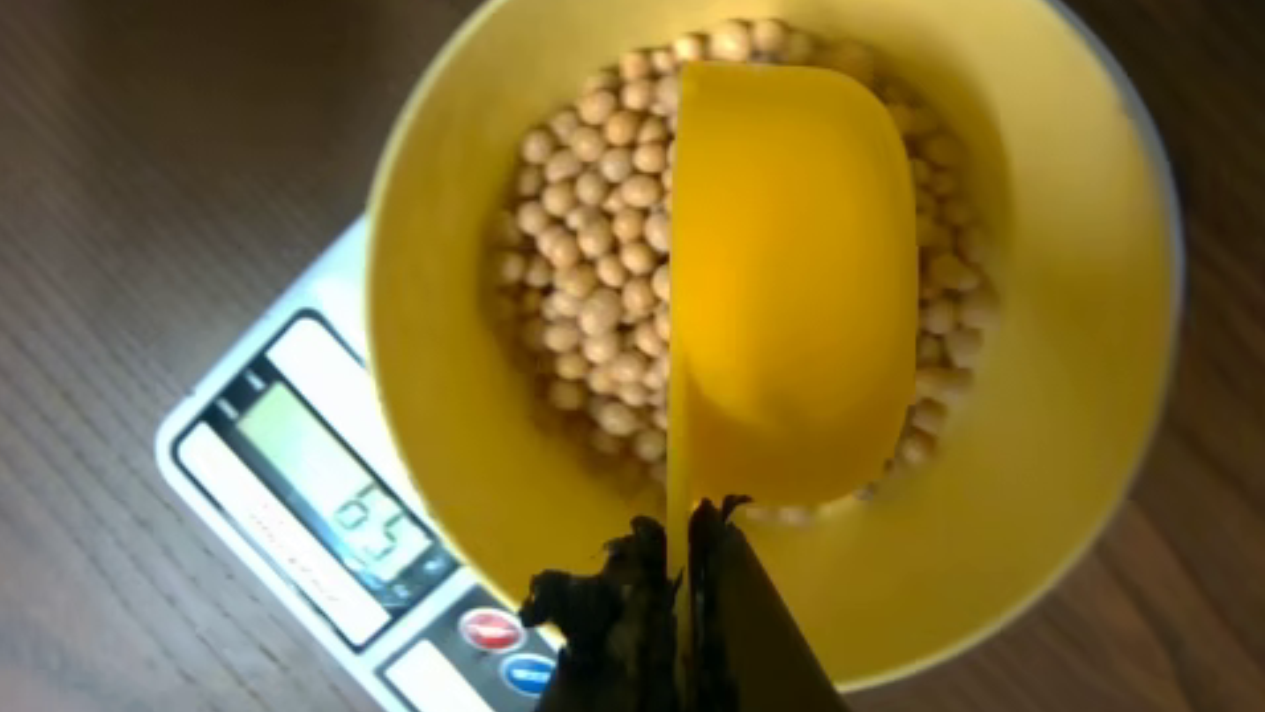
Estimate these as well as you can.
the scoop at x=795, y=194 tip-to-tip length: 2.2 in
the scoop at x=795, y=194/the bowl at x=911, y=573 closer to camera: The scoop
